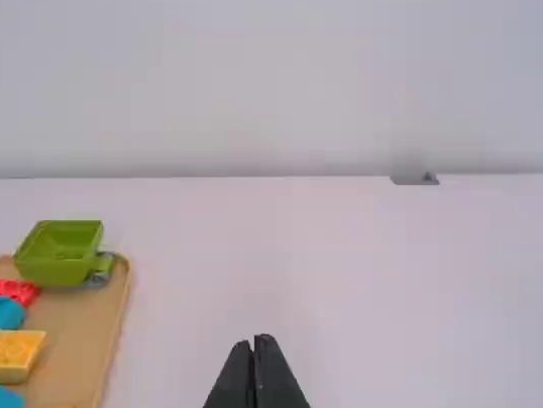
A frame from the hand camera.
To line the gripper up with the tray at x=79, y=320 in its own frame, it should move 15.1 cm left and 15.8 cm down.
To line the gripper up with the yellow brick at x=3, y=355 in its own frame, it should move 18.2 cm left and 14.3 cm down.
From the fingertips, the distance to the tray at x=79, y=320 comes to 29.2 cm.
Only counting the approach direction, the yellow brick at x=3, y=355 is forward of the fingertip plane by 14.0 cm.
